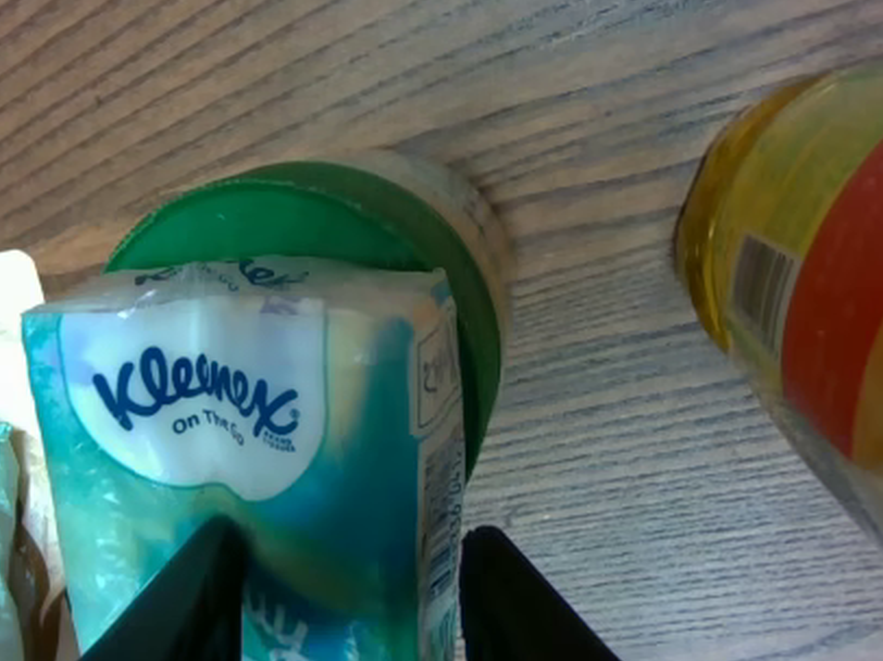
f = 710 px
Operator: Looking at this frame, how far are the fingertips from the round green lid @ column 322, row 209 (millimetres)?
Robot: about 49 millimetres
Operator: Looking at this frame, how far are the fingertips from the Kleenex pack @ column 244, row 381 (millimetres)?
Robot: about 32 millimetres
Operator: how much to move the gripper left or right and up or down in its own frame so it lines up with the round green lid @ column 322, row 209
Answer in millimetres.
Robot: left by 7 millimetres and up by 41 millimetres
